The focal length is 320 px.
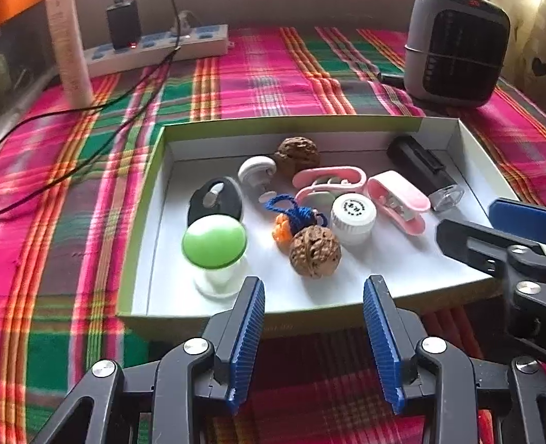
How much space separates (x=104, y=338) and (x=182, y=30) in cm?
40.9

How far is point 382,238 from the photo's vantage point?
193 millimetres

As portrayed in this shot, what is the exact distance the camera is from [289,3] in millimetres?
480

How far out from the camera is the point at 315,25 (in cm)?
48.7

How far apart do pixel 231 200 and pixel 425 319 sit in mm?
131

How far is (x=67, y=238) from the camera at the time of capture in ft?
0.652

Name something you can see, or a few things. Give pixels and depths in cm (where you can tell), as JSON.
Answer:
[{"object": "black disc", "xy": [215, 200], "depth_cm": 18.9}, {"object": "black flashlight", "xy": [424, 173], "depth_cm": 20.4}, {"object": "tray", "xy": [142, 235], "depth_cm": 17.1}, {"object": "pink case", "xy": [398, 201], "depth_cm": 18.7}, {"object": "white cap", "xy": [353, 218], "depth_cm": 18.0}, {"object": "blue cord", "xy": [294, 211]}]

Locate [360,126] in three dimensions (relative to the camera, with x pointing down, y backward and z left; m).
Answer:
(-0.073, -0.230, -0.067)

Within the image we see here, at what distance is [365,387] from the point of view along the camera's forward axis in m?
0.139

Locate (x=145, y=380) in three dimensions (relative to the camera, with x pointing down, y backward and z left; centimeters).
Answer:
(4.2, -7.3, 3.5)

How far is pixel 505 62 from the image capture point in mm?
554

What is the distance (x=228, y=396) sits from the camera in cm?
7.0

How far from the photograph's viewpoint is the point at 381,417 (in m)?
0.128

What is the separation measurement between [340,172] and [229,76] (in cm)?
21.3

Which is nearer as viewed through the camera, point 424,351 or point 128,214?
point 424,351

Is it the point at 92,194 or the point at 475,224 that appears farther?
the point at 92,194

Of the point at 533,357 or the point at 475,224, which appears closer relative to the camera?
the point at 533,357

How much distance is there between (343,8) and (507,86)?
1.101 feet
